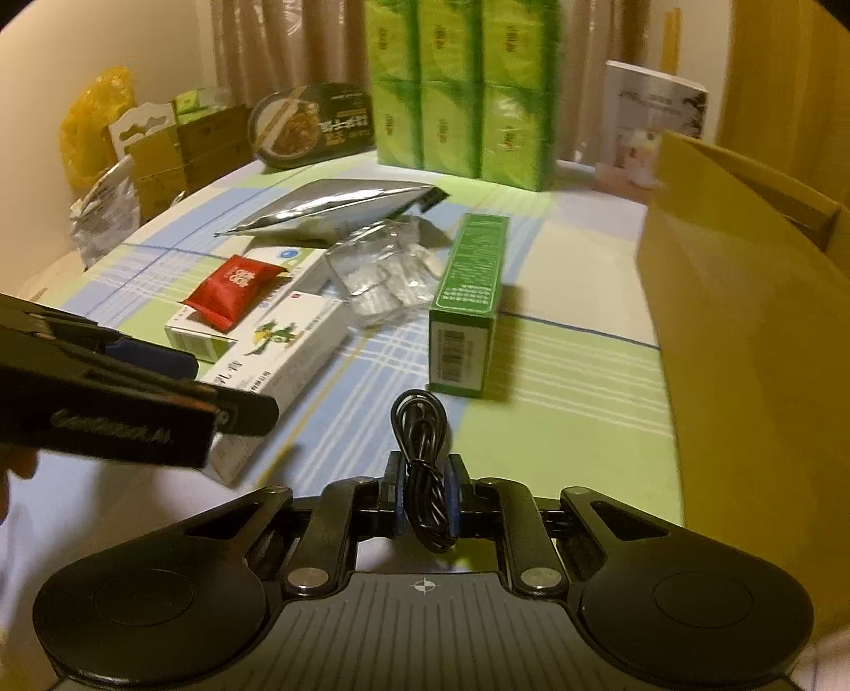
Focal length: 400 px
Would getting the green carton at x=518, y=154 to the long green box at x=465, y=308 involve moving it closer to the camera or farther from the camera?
closer
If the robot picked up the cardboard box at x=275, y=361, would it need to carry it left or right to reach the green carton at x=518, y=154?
right
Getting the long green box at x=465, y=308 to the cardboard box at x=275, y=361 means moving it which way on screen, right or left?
left
